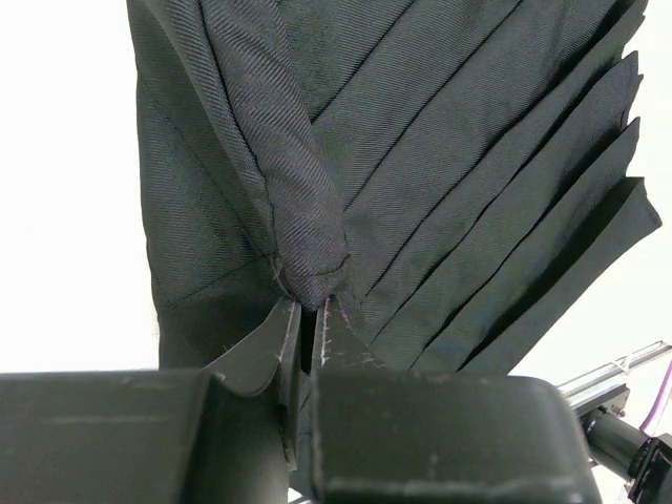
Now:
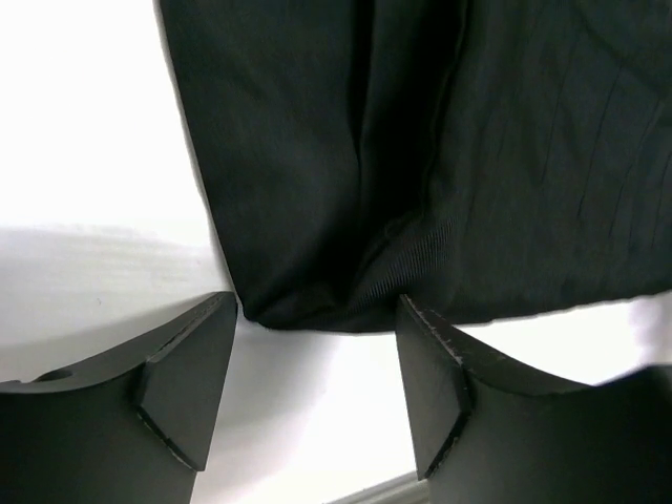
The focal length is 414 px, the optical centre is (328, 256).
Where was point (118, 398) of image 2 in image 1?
on the gripper
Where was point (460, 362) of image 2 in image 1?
on the gripper
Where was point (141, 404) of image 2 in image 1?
on the gripper
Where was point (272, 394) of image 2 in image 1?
hidden
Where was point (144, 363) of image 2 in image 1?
on the gripper
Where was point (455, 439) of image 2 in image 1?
on the gripper
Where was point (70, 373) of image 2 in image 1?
on the gripper
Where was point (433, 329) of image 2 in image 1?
on the gripper
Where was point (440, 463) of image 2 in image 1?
on the gripper
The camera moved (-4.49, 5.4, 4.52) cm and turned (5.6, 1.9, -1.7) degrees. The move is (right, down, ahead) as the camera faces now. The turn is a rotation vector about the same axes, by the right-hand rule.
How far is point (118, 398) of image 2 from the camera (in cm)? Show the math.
Match in image 1: it moves with the camera, so can't triangulate
Depth ≈ 7.1 cm
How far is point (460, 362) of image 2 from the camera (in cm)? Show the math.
Match in image 1: it moves with the camera, so can't triangulate
Depth ≈ 8.4 cm
